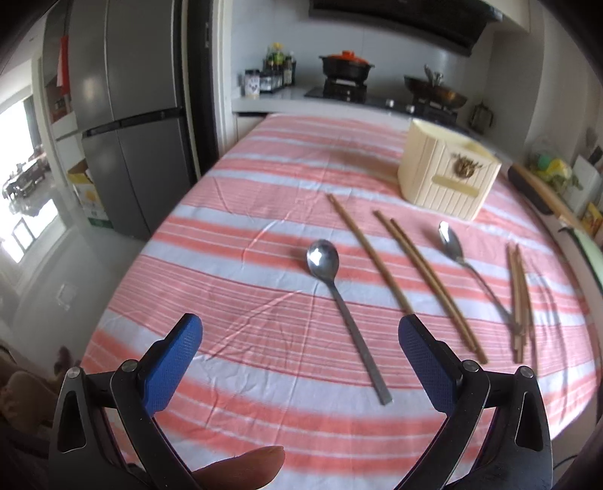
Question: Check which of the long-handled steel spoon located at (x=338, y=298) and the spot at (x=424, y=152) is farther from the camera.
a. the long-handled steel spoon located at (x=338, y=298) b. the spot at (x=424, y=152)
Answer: b

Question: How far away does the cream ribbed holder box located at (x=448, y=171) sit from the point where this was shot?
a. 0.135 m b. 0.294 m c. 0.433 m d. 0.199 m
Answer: b

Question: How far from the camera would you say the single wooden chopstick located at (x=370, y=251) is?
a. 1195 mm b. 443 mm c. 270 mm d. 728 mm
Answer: c

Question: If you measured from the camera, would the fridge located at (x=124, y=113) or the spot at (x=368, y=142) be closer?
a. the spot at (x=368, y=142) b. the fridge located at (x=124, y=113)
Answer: a

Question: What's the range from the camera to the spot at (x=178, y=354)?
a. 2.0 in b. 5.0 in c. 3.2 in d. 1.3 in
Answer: c

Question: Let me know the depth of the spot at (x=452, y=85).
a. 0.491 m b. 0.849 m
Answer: b

